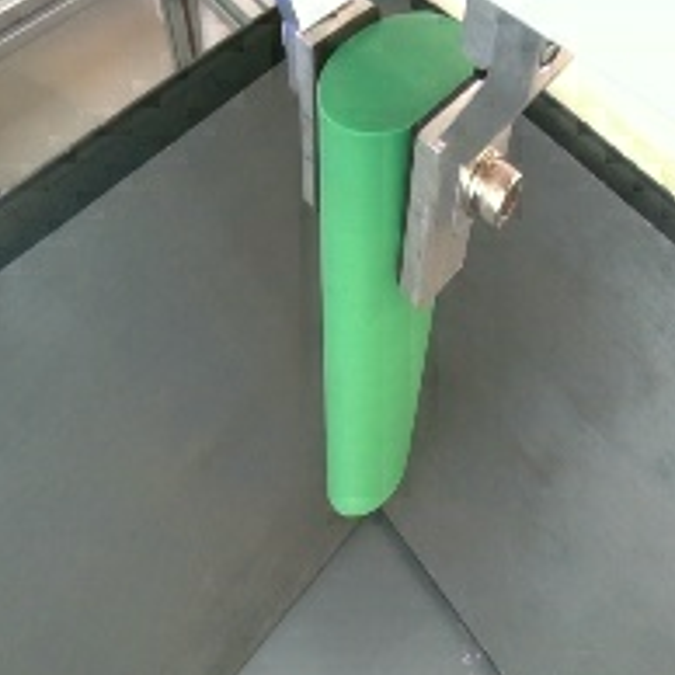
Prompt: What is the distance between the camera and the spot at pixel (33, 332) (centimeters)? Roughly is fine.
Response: 25 cm

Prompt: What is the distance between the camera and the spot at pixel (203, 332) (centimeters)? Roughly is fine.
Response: 29 cm

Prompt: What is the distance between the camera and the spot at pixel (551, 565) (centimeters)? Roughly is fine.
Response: 30 cm

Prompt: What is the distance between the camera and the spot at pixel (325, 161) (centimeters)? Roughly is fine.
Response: 14 cm

